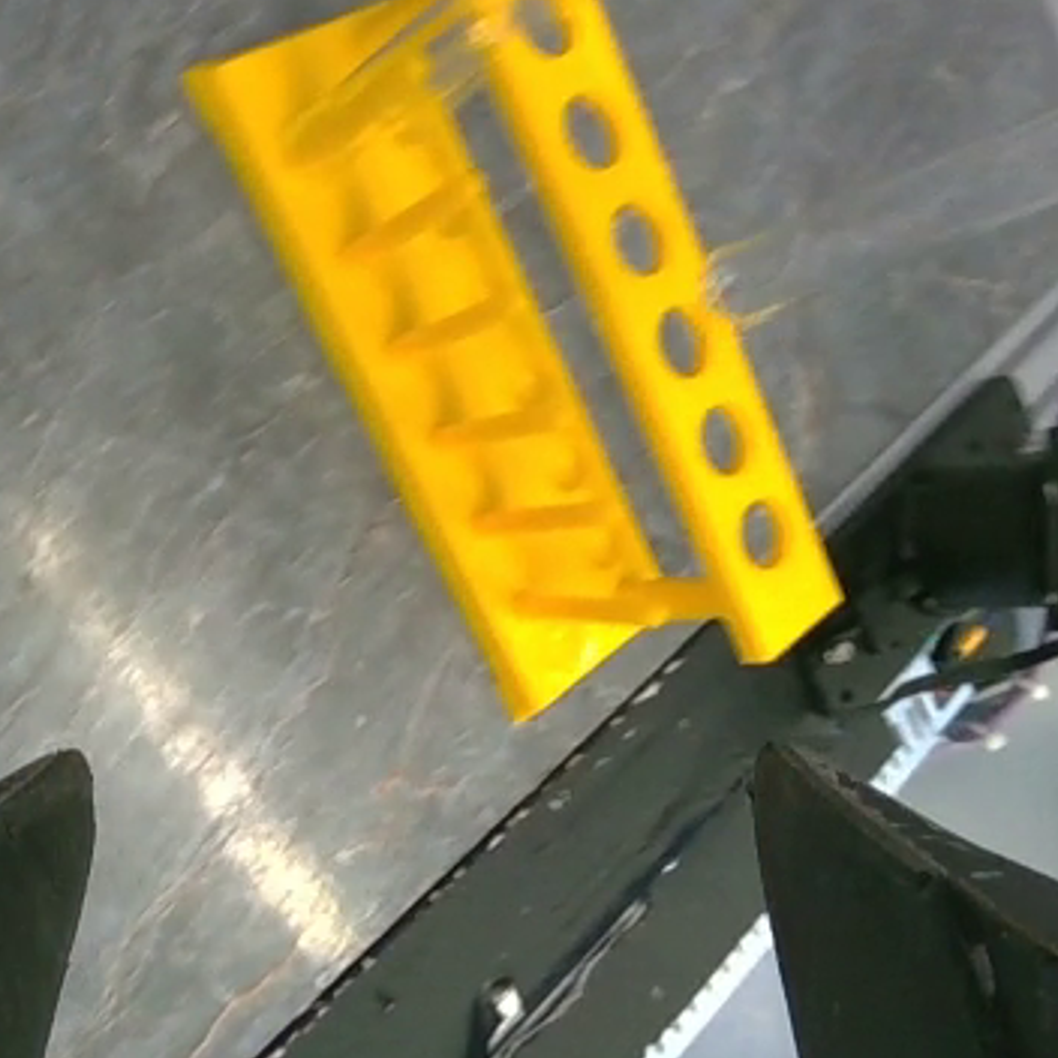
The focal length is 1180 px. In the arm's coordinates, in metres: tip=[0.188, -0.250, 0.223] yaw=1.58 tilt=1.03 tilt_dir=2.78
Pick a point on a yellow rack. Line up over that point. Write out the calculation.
Yellow rack: pixel (335, 121)
Where the gripper would land: (34, 726)
Gap right in the picture ≈ 0.077 m
Gap up in the picture ≈ 0.179 m
Picture right, in the arm's axes = (cos(yaw), sin(yaw)) = (cos(1.58), sin(1.58)) = (-0.009, 1.000)
Picture up, in the arm's axes = (-sin(yaw), cos(yaw)) = (-1.000, -0.009)
Move = gap right × picture right + gap up × picture up = 0.077 × (-0.009, 1.000) + 0.179 × (-1.000, -0.009) = (-0.180, 0.075) m
Target = tip + move = (0.188, -0.250) + (-0.180, 0.075) = (0.008, -0.175) m
Length of the move = √((-0.180)² + 0.075²) = 0.195 m
Lined up to begin with (within 0.02 m)? 0.195 ≥ 0.02, so no
